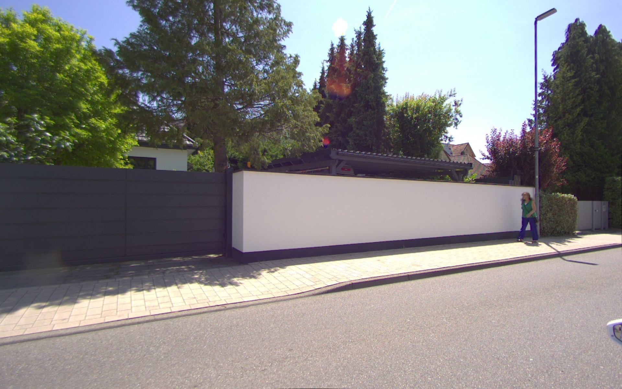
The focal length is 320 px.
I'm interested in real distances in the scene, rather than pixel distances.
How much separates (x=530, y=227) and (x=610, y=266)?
12.3 ft

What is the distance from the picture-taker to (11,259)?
17.6 feet

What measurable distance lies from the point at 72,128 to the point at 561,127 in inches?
969

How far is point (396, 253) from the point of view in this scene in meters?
7.82

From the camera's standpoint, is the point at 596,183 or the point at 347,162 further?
the point at 596,183

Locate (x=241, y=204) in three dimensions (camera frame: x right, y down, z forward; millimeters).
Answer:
(-1464, 142, 6508)

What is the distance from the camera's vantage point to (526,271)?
268 inches

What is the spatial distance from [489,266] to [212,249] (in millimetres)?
6206

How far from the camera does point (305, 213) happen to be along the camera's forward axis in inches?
286

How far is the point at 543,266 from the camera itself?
24.0 feet

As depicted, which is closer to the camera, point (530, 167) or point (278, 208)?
point (278, 208)

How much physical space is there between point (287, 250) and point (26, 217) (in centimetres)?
470

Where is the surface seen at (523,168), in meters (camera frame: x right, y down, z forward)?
(8.52, -1.10, 12.93)

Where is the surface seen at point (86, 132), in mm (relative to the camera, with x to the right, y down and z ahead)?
(-8048, -2198, 11345)

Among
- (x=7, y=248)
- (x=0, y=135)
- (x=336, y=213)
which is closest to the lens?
(x=7, y=248)

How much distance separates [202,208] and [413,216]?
5.69 metres

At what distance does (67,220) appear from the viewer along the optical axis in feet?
18.9

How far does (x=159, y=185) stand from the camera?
652cm

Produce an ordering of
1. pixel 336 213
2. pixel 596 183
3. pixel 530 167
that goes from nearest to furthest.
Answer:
1. pixel 336 213
2. pixel 530 167
3. pixel 596 183

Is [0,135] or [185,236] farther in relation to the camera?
[0,135]

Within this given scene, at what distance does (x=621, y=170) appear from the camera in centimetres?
1955

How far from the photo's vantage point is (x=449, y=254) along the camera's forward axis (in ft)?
25.9

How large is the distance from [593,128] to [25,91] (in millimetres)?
28096
